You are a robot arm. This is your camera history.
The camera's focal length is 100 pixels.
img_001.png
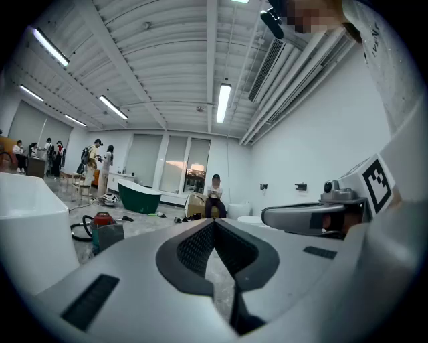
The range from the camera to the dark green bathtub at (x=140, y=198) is 6.6 ft.
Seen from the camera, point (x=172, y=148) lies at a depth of 12.2 ft.
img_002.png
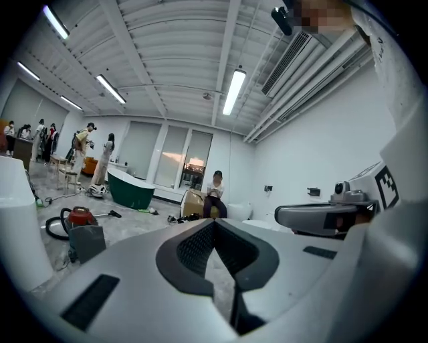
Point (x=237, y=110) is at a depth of 8.0 ft.
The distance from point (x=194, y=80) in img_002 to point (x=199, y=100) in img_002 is 2.1 ft.
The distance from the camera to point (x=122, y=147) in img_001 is 11.3 ft.
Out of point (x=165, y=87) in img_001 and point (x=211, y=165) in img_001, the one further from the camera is point (x=211, y=165) in img_001.
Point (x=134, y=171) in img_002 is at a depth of 10.1 ft.
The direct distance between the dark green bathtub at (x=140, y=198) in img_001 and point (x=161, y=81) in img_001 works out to 8.8 ft.
